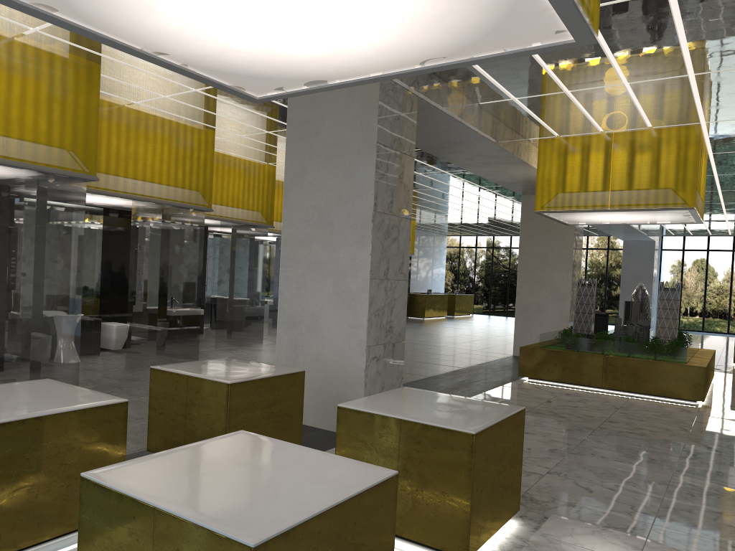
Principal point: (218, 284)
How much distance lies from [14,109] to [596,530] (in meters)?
9.32

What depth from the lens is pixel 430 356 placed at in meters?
19.1

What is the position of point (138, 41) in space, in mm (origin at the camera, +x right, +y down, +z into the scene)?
(-619, -1914, 4811)

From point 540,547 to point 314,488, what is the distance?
3.36 m

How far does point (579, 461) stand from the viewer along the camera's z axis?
8390 mm

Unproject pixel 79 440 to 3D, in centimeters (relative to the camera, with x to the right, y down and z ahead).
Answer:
(-119, 133, 523)

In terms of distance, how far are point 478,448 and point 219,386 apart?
2.76 meters

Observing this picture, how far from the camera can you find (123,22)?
14.6 ft

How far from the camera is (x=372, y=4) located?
3968 millimetres

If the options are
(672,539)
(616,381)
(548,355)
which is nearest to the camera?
(672,539)

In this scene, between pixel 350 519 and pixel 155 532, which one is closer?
pixel 155 532

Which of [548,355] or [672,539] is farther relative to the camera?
[548,355]

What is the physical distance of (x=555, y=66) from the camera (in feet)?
32.1

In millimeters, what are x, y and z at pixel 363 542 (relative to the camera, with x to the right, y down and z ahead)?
(844, 1509, 3592)

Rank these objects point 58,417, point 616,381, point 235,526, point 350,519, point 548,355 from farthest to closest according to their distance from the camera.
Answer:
1. point 548,355
2. point 616,381
3. point 58,417
4. point 350,519
5. point 235,526

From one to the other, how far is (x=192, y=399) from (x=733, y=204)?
26.8 m

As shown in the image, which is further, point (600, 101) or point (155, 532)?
point (600, 101)

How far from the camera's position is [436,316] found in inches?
1528

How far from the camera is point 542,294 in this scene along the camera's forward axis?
2000 centimetres

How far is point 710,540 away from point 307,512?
5258 mm

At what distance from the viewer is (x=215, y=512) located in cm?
310

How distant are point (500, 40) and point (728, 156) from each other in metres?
15.7

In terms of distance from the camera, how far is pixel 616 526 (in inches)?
242
